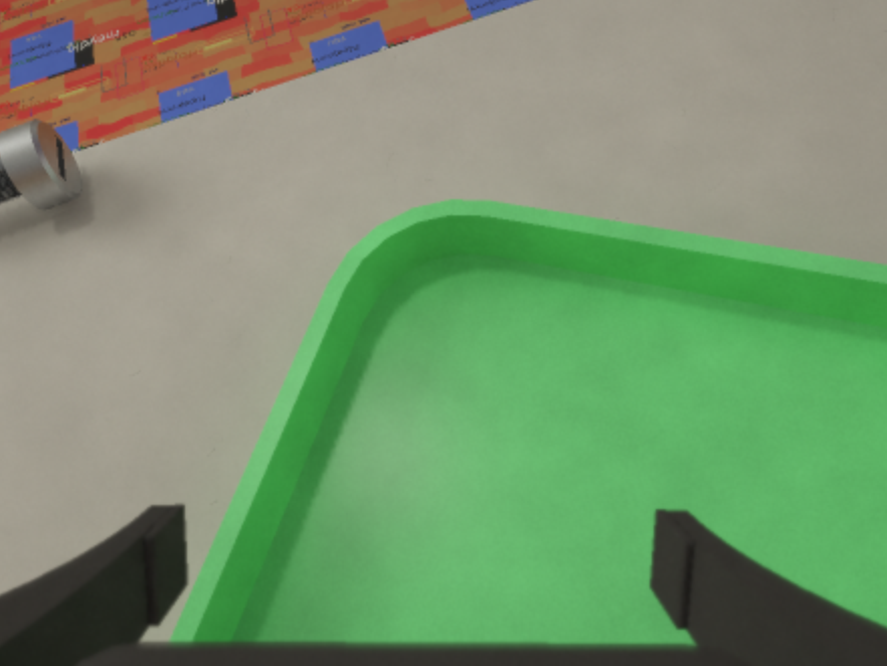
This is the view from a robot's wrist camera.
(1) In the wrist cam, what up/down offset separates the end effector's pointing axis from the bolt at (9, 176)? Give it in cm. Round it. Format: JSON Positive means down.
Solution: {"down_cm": -7}
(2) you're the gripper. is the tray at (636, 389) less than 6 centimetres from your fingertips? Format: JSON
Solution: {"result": false}
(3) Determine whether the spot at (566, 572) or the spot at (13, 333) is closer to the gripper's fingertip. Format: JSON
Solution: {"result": "spot at (566, 572)"}
